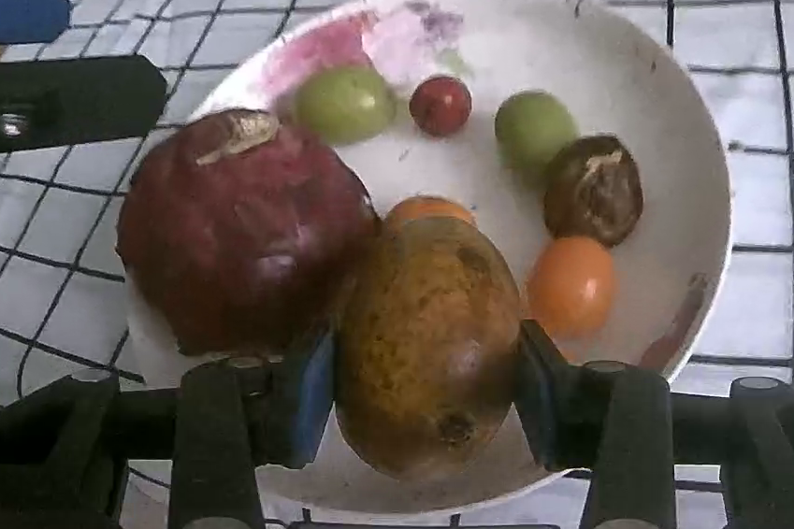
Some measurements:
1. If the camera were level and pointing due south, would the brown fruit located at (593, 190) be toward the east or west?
West
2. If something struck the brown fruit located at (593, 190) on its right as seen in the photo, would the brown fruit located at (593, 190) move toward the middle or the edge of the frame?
The middle
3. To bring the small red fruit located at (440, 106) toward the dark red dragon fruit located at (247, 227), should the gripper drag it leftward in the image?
Yes
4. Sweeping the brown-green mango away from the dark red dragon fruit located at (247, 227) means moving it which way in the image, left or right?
Right
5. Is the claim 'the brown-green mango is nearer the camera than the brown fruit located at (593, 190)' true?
Yes
